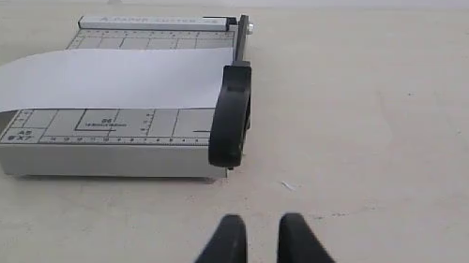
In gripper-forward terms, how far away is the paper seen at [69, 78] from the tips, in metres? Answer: about 0.321m
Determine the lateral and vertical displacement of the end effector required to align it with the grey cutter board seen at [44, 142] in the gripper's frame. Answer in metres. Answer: left by 0.166m, then down by 0.067m
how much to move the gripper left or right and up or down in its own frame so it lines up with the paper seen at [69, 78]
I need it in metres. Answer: left by 0.177m, then down by 0.039m
